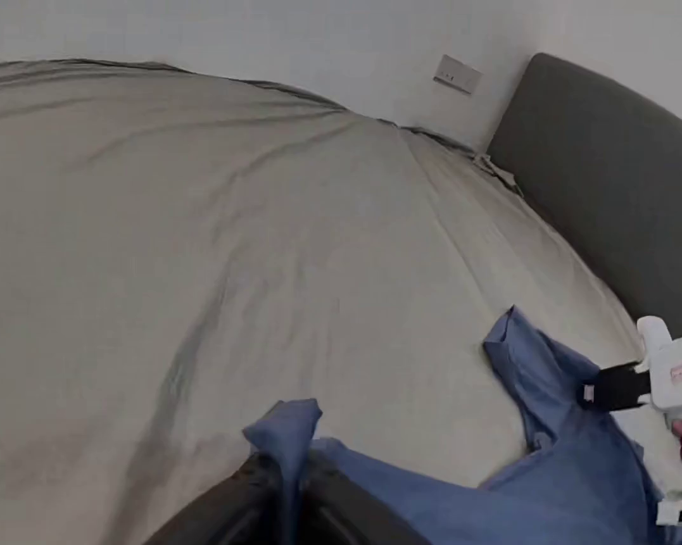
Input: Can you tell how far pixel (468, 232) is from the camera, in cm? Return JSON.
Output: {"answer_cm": 65.6}
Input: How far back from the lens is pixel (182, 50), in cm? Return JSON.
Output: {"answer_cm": 88.7}
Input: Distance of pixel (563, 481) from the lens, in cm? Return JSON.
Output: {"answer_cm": 27.0}
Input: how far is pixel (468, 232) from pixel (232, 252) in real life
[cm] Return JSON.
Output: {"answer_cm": 46.2}
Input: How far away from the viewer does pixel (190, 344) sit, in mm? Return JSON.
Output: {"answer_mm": 264}
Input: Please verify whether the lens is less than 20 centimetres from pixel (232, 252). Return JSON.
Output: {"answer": false}
